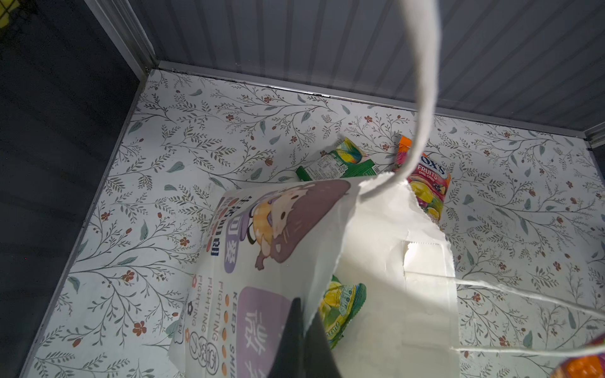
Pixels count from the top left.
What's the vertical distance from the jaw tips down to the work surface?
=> 28.7 cm
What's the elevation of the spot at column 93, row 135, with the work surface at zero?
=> 1.5 cm
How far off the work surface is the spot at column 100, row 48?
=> 6.7 cm
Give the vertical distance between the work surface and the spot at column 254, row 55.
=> 3.0 cm
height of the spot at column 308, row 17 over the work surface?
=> 12.6 cm
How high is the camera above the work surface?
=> 39.2 cm
